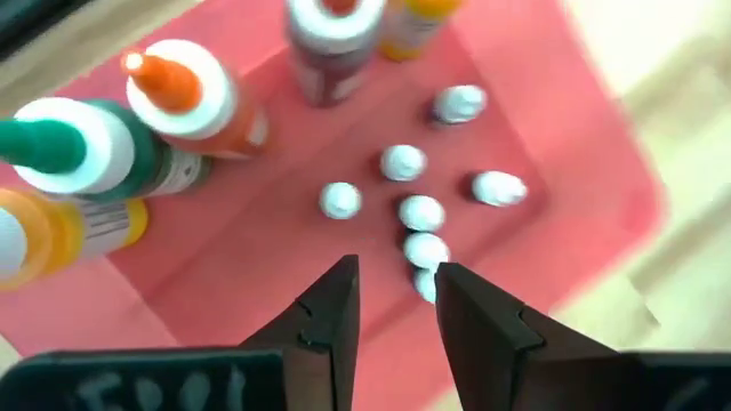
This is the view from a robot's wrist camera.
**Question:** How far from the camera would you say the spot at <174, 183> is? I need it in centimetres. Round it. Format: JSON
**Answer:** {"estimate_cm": 16}

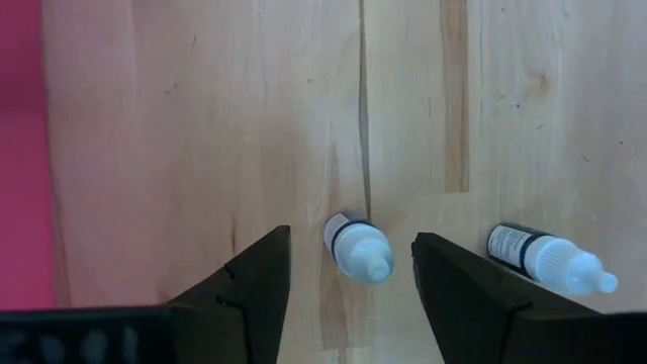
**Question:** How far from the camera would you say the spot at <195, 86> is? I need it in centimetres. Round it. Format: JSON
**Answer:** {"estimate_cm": 12}

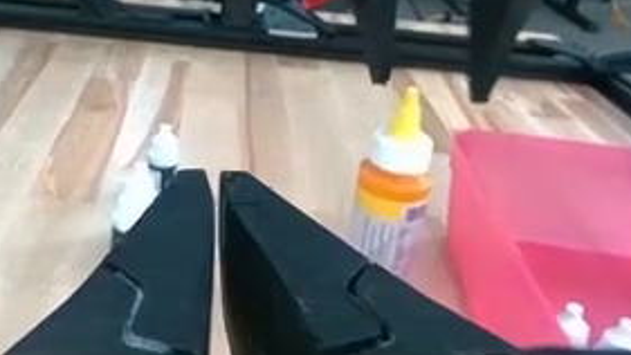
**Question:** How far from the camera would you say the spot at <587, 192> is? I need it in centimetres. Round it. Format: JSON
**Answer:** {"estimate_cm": 48}

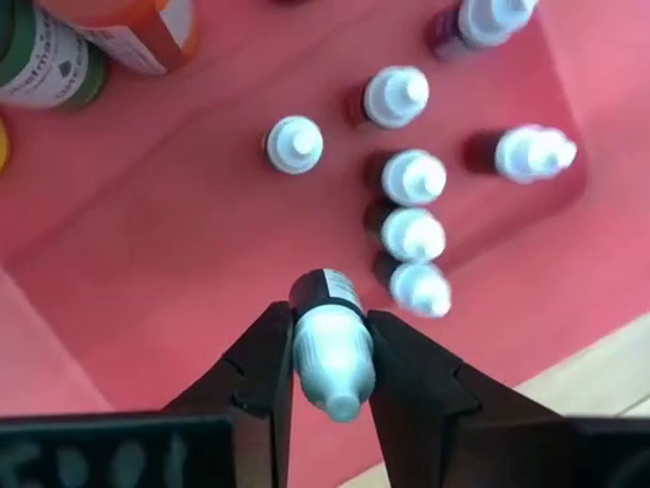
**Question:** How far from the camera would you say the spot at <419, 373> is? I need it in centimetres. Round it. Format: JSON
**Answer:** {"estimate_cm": 7}

